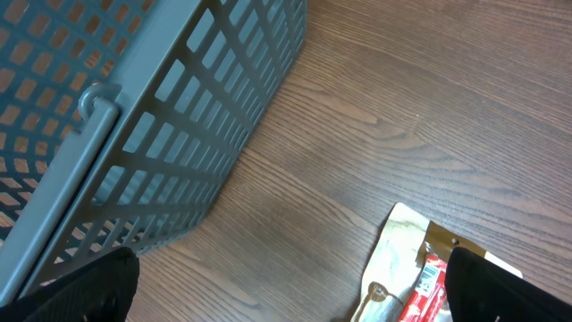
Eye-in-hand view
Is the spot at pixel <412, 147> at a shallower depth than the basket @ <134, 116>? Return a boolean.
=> False
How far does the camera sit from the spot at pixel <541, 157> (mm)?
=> 345 mm
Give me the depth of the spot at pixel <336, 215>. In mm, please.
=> 373 mm
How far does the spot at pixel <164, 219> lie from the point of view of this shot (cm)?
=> 26.8 cm
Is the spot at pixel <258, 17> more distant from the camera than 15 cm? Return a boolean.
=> True
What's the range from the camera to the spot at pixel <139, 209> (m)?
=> 0.215 m
